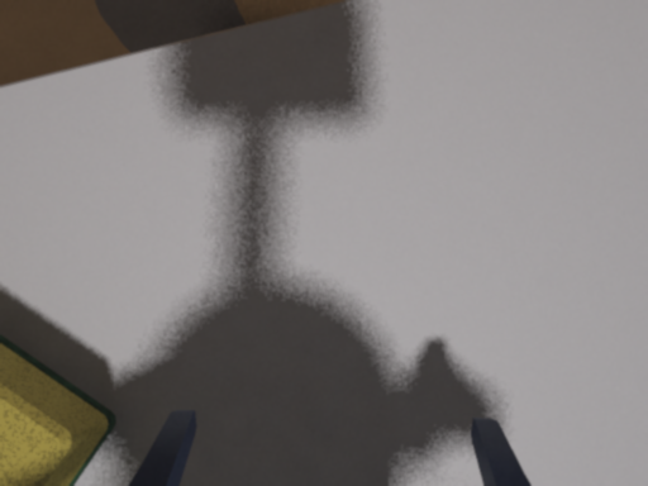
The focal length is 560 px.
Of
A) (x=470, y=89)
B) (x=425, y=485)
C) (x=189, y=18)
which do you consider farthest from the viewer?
(x=189, y=18)

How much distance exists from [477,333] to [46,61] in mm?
303

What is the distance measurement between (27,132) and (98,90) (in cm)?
2.7

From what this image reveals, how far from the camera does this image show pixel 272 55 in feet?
0.623

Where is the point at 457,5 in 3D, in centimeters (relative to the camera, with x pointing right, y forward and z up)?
(4.7, 19.5, 8.3)

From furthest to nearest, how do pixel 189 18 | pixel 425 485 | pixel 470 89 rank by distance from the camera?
1. pixel 189 18
2. pixel 470 89
3. pixel 425 485

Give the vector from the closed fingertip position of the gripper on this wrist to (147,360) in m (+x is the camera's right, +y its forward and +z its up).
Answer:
(-0.057, 0.035, 0.008)

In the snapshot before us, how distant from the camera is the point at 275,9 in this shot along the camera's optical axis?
13.85 inches

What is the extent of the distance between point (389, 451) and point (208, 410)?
0.057 m

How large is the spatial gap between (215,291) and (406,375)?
0.215ft

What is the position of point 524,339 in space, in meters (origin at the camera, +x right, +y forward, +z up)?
(0.064, 0.177, -0.031)

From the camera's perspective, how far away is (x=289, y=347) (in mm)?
174

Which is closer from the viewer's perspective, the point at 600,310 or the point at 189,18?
the point at 600,310

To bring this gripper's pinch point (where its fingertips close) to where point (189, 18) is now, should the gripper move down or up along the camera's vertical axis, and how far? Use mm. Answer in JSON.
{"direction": "up", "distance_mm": 179}

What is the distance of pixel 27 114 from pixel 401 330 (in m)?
0.142

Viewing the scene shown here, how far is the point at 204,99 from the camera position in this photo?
186 millimetres

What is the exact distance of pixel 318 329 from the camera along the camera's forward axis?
17.5 cm

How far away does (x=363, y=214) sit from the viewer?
7.16 inches

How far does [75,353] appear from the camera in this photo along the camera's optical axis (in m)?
0.172

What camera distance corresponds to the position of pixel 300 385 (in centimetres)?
17.2

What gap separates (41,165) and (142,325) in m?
0.063

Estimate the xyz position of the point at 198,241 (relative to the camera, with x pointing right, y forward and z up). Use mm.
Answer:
(-40, 179, 1)

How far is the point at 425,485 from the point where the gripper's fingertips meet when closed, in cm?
5.2

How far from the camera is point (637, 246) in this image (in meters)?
0.183

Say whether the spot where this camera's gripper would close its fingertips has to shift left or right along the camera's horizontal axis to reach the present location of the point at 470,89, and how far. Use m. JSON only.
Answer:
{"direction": "right", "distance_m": 0.048}

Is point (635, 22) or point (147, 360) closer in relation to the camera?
point (147, 360)
